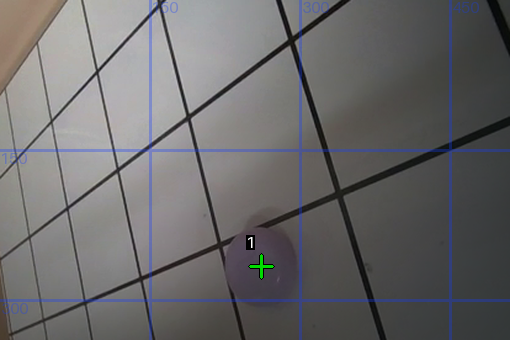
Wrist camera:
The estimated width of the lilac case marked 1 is 5 centimetres.
